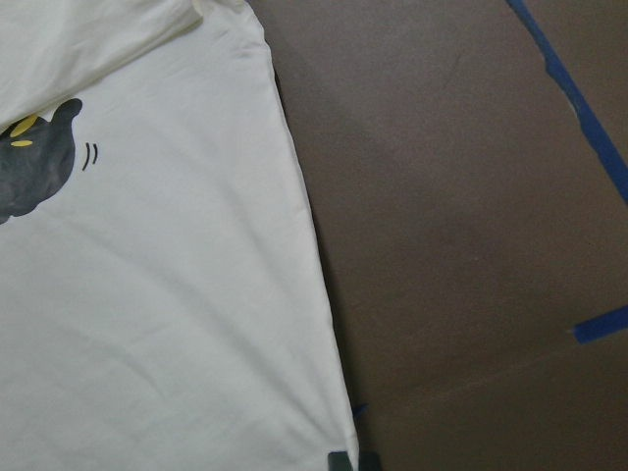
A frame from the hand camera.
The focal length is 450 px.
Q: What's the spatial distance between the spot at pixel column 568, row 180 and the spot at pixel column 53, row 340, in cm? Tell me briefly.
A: I'd say 33.6 centimetres.
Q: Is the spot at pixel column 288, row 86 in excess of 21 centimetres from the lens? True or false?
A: True.
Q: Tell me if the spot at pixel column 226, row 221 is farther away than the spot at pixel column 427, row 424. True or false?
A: True.
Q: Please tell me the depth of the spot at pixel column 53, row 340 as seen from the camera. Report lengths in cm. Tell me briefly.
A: Approximately 30.6 centimetres.
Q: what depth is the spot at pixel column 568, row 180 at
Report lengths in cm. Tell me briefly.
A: Looks like 24.7 centimetres.
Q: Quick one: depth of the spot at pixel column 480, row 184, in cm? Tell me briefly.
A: I'd say 25.8 centimetres.
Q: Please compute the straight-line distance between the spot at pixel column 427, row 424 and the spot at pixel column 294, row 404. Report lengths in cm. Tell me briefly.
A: roughly 7.1 centimetres
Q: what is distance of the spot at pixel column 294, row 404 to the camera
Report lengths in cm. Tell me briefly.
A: Somewhere near 24.4 centimetres.
